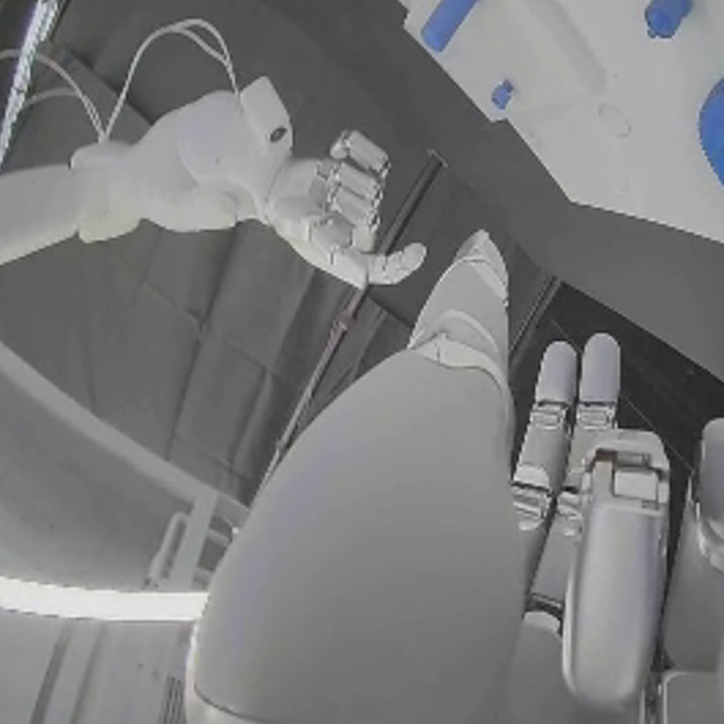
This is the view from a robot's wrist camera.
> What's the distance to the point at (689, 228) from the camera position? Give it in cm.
18.0 cm
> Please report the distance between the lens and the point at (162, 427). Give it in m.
1.328 m
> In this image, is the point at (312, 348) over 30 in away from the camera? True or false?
True
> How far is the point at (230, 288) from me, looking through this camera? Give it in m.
1.137 m
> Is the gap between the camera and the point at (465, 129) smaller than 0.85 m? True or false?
True
